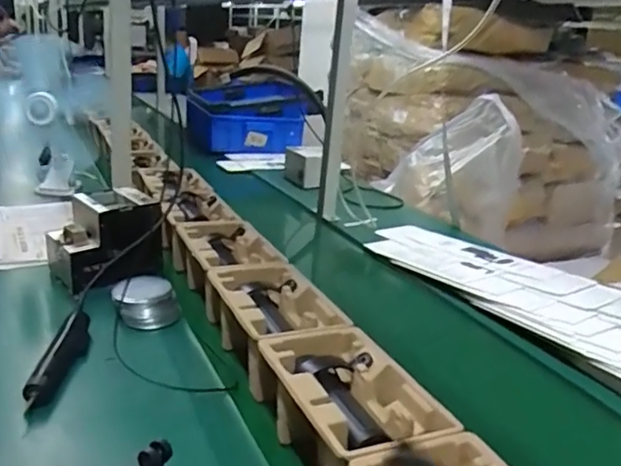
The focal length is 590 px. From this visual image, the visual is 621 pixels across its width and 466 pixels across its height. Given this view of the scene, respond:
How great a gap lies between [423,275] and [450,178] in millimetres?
565

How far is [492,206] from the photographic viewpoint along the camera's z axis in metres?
1.65

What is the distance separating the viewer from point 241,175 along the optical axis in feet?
6.72

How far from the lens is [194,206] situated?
1.28 metres

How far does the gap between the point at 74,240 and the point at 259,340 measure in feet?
1.59

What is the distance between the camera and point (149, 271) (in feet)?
3.43

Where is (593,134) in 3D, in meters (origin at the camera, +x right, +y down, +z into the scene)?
(1.178, -0.409, 2.532)

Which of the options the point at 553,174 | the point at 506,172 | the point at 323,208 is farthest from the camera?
the point at 553,174

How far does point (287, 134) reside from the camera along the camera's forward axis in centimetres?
221.2

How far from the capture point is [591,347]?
941 mm

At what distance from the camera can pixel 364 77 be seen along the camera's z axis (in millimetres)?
2705

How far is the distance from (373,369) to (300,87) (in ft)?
5.68

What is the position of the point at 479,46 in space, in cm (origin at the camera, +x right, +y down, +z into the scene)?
(63.6, -70.3, 225.9)

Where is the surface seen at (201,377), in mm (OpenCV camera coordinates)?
(-151, 200, 800)

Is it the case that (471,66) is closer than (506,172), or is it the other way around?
(506,172)

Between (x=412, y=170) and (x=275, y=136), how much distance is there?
656mm

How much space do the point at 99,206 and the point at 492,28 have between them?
1701mm

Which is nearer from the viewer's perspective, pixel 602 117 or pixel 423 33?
pixel 423 33

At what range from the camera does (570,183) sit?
245.8 cm

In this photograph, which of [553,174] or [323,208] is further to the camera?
[553,174]

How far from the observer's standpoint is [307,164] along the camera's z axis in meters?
1.81

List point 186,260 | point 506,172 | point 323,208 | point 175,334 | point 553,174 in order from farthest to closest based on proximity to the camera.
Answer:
1. point 553,174
2. point 506,172
3. point 323,208
4. point 186,260
5. point 175,334

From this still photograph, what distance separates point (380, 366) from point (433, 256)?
621 mm
